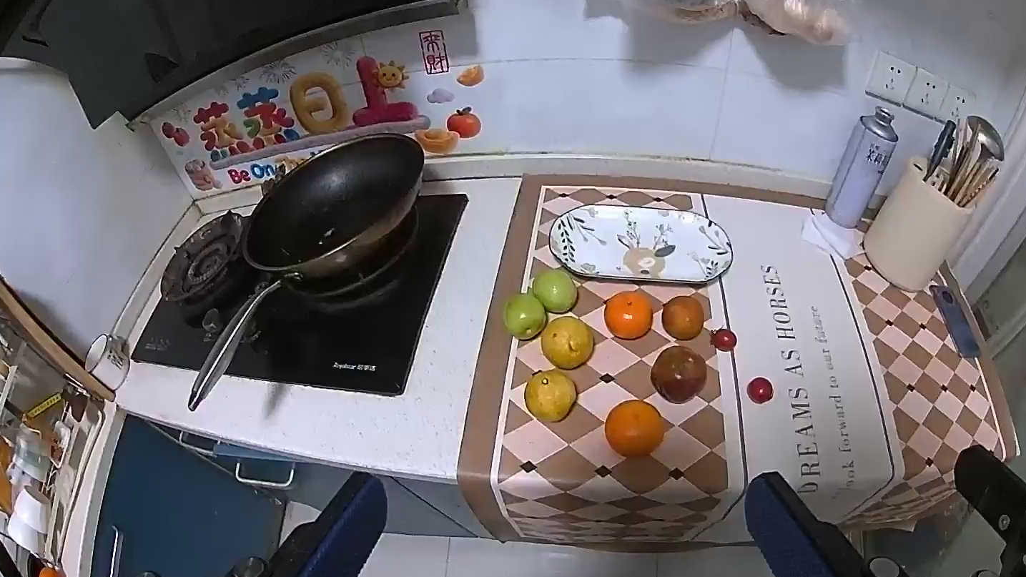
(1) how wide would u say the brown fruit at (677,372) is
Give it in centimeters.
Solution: 6.5 cm.
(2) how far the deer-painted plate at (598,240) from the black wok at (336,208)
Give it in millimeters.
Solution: 450 mm.
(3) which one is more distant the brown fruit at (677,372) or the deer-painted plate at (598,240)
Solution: The deer-painted plate.
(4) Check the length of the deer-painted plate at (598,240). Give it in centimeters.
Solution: 27.9 cm.
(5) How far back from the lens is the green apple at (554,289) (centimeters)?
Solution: 56.8 cm.
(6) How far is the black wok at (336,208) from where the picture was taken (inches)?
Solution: 25.9 in.
